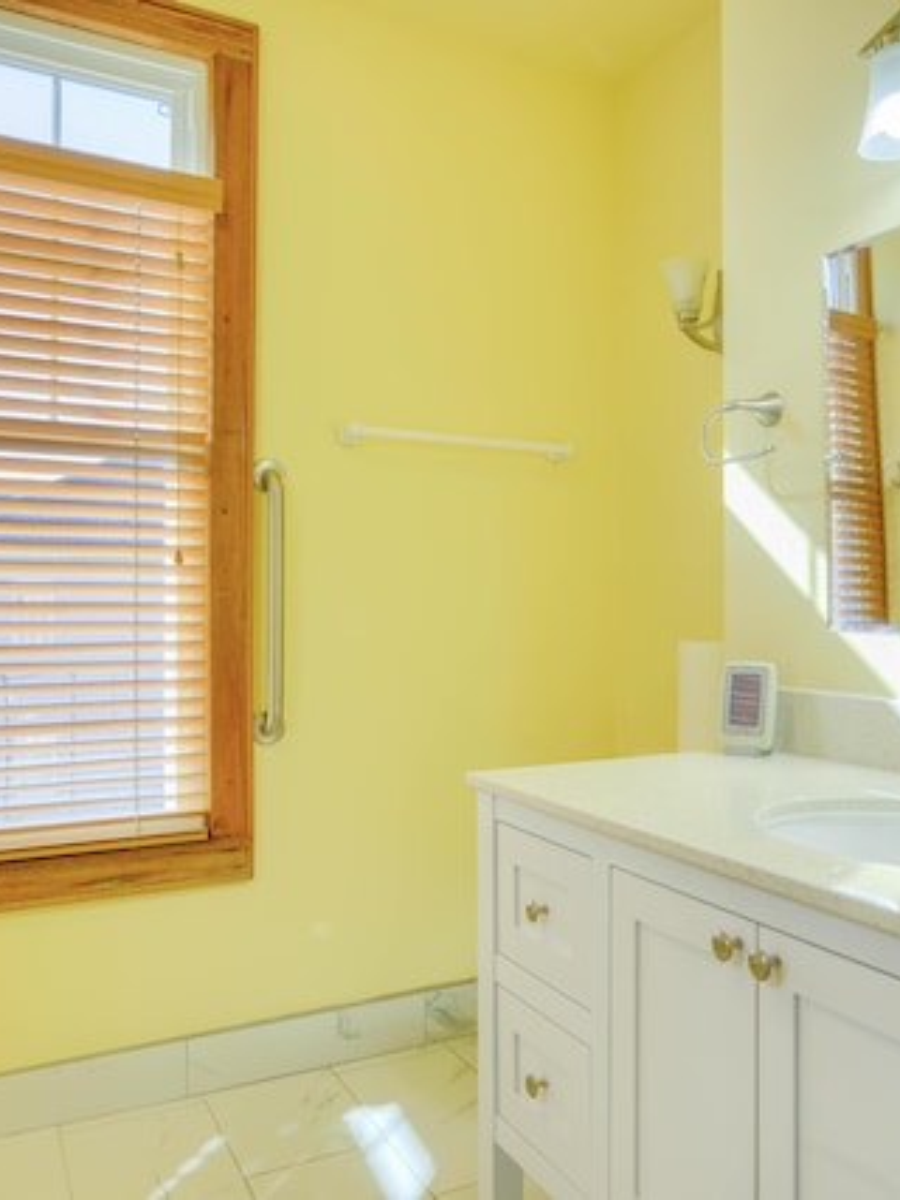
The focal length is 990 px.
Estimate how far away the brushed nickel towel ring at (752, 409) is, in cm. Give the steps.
Opposite edges: (700, 424), (781, 424)
Real span ≈ 15.4 cm
Apparent span = 781 − 700 = 81 px
Depth = focal length × real span / apparent span = 990 × 15.4 / 81 = 188.2 cm
